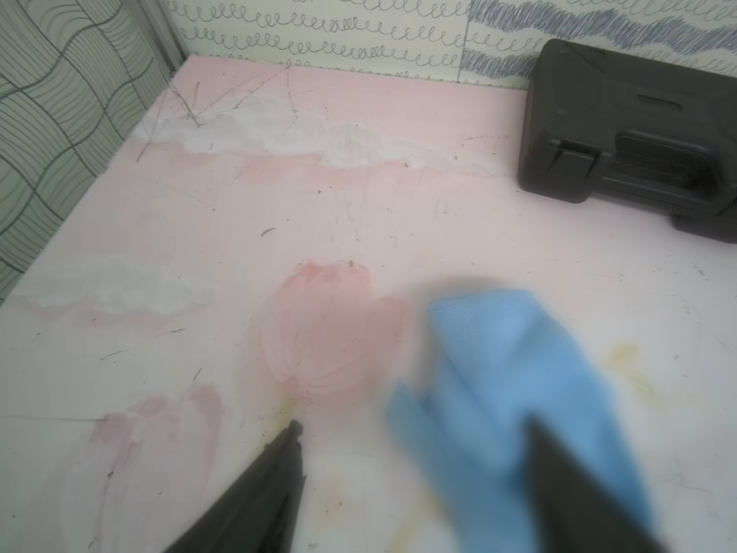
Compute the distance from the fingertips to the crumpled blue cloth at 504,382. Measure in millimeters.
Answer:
106
